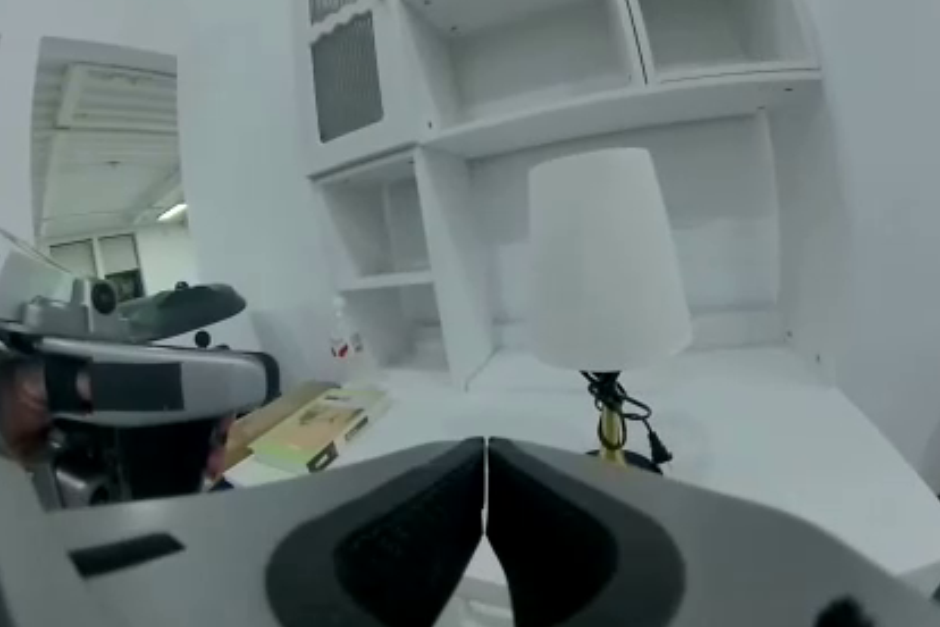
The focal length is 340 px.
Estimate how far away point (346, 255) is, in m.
0.800
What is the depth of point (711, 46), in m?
0.605
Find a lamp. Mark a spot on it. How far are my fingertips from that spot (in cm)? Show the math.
Where the fingertips would meet: pixel (461, 431), depth ≈ 10.7 cm
Lamp: pixel (605, 255), depth ≈ 26.2 cm
Forward = object depth - fingertip depth = 26.2 - 10.7 = 15.5 cm
Right of the fingertips ≈ 10.3 cm
Down from the fingertips ≈ -6.4 cm
Total distance = √(forward² + right² + down²) = √(15.5² + 10.3² + (-6.4)²) = 19.7 cm
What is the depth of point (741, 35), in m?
0.565
